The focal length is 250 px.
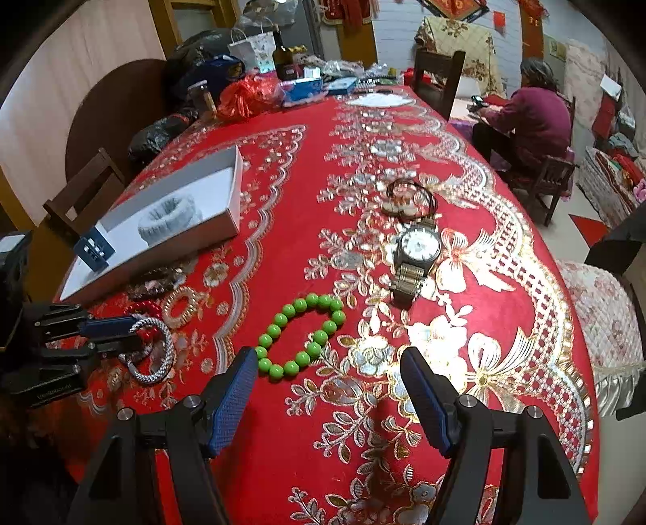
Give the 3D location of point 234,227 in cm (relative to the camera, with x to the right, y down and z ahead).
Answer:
(-9.2, -6.1, 24.3)

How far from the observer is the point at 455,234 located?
203 mm

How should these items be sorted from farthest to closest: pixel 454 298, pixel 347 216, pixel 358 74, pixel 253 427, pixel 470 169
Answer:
1. pixel 358 74
2. pixel 470 169
3. pixel 347 216
4. pixel 454 298
5. pixel 253 427

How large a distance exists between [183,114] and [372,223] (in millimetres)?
1232

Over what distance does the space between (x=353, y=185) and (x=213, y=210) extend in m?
0.180

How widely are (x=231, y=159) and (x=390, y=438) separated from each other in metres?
0.433

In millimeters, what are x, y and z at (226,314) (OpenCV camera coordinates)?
(-79, 23, 193)

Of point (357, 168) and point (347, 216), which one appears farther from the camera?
point (357, 168)

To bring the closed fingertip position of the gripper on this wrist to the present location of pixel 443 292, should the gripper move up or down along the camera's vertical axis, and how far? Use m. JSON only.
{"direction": "up", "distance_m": 0.032}

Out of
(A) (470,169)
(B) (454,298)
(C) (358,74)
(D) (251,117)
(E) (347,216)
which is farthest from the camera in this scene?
(C) (358,74)

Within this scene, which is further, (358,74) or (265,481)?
(358,74)

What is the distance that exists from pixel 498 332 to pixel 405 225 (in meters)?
0.125

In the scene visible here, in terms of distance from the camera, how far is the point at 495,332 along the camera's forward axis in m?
0.145

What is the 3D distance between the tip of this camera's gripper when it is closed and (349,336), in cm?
4.0

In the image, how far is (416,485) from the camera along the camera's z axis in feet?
0.333

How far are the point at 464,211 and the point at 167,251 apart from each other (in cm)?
32.0

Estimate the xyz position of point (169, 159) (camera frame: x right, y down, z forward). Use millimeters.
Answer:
(-434, -357, 535)

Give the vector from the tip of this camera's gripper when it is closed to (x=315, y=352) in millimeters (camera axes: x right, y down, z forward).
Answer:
(-7, 6, 27)

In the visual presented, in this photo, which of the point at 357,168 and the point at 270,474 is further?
the point at 357,168

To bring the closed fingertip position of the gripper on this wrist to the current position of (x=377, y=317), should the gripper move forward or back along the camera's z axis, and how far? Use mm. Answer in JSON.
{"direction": "forward", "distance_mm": 41}

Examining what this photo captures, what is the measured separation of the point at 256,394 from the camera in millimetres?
151

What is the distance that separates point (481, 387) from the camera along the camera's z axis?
4.99 inches

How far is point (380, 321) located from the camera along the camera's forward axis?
0.550ft

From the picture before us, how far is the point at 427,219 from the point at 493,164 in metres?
1.732

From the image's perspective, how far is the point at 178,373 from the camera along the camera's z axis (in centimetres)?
16.7

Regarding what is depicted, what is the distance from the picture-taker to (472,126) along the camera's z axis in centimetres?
113.4

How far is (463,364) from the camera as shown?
0.454 feet
